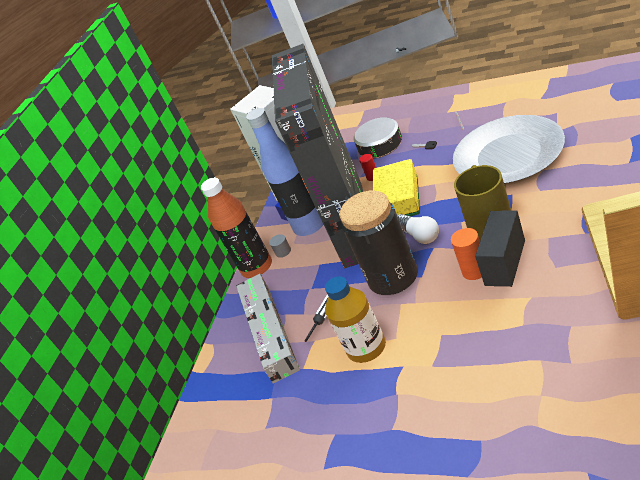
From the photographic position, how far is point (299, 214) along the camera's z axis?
4.181ft

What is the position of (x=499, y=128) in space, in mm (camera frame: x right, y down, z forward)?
(305, -190, 1314)

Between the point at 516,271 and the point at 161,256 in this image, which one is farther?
the point at 161,256

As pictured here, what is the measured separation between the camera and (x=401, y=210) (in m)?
1.23

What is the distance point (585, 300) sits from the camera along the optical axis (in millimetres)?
991

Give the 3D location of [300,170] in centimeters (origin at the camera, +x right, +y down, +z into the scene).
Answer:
(-2.7, -9.8, 108.6)

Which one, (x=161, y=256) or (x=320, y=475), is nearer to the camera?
(x=320, y=475)

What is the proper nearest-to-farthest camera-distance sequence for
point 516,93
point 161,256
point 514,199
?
point 514,199 → point 516,93 → point 161,256

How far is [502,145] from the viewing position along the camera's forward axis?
1.29 meters

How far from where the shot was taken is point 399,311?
3.590ft

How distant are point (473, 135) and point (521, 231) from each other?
28.5 centimetres

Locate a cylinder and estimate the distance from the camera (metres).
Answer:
[367, 166], 1.331 metres

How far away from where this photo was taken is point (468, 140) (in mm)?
1316

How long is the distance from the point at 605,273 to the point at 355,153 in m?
0.57

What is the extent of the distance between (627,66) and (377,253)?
2.011 feet

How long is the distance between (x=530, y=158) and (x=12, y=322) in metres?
0.87

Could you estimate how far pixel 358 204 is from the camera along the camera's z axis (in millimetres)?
1070

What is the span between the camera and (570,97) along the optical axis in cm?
132.6
